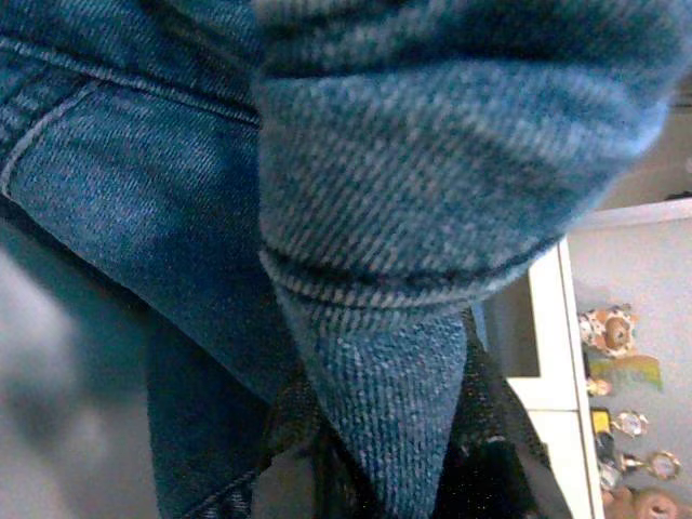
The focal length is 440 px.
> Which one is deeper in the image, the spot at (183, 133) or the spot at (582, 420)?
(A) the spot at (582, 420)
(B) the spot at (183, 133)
A
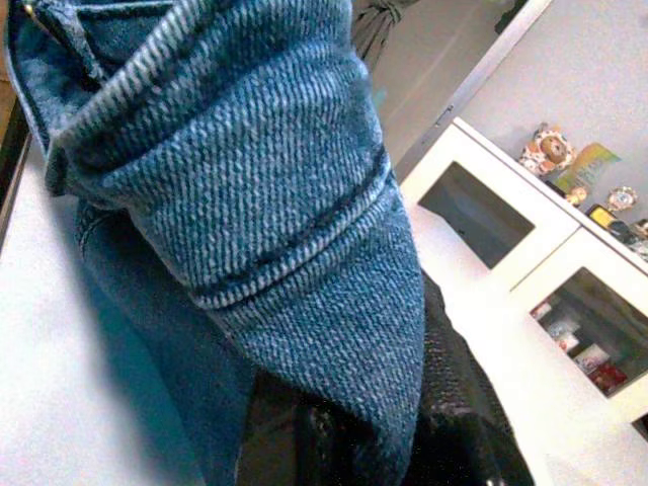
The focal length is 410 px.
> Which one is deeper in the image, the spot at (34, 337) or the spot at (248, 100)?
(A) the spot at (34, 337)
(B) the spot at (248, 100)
A
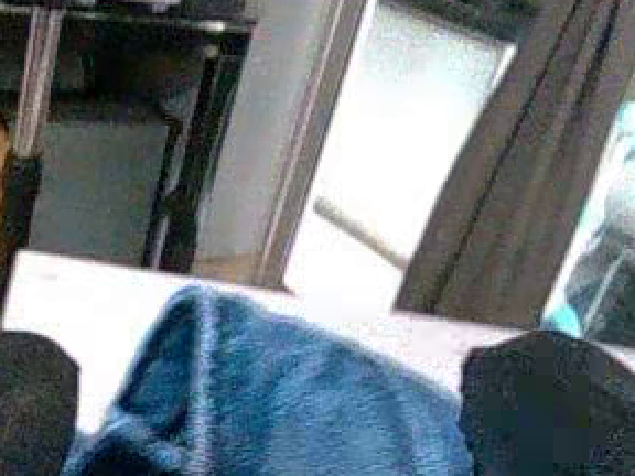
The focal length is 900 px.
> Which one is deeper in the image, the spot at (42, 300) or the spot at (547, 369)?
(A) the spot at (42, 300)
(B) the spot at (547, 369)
A
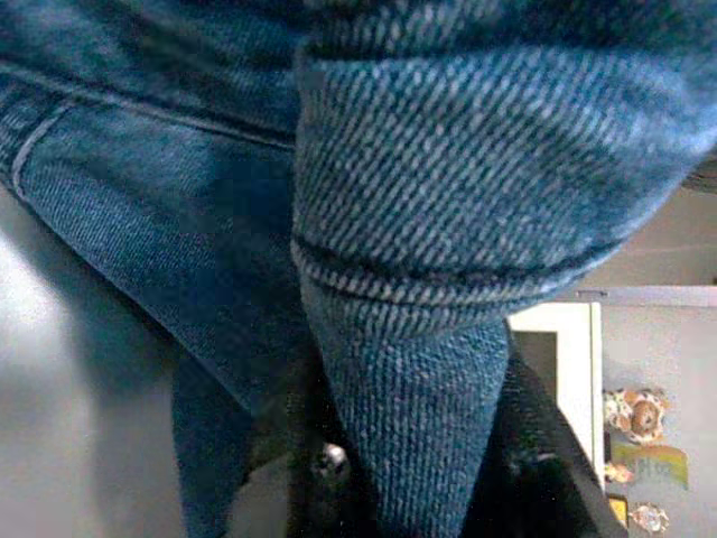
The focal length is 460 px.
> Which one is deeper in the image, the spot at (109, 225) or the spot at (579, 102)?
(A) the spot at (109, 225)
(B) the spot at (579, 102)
A
